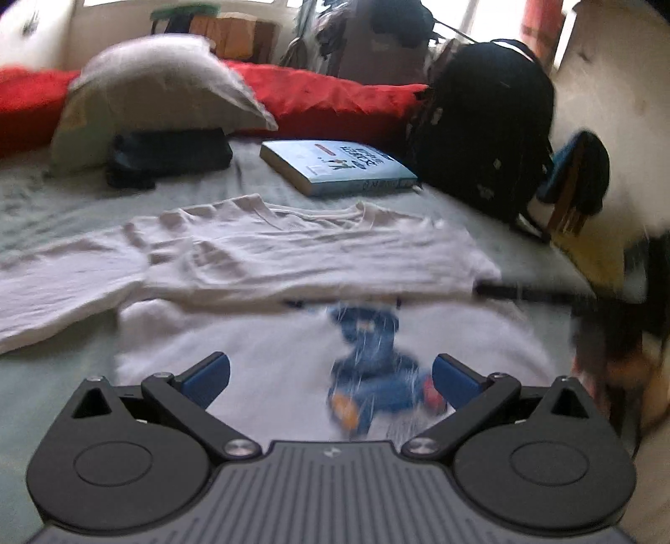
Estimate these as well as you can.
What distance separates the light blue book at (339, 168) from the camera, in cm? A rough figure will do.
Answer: 52 cm
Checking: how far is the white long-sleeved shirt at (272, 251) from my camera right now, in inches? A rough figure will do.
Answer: 12 in
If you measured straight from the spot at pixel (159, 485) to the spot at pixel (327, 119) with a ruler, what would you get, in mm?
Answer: 757 mm
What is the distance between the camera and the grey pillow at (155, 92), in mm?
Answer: 412 mm
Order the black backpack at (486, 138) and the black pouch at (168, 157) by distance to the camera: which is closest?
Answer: the black pouch
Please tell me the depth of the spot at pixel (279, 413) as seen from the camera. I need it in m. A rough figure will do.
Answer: 0.19 m
